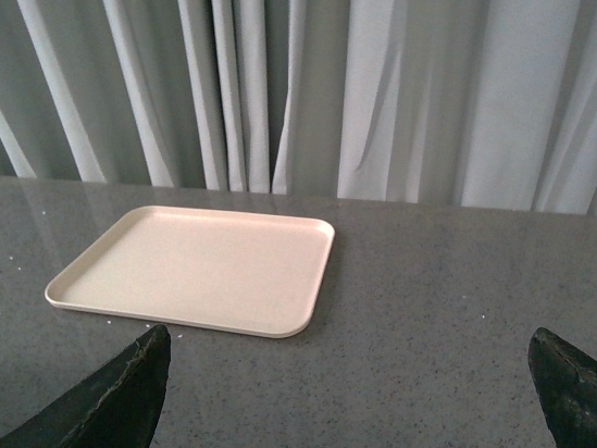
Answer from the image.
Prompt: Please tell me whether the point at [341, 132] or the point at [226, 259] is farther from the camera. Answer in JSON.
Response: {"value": "point at [341, 132]"}

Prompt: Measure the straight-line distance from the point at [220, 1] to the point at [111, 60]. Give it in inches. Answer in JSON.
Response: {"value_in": 8.7}

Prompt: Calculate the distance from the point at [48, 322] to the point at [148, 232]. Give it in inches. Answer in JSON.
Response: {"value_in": 7.4}

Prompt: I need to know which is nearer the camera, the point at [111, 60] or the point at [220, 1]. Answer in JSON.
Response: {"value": "point at [220, 1]"}

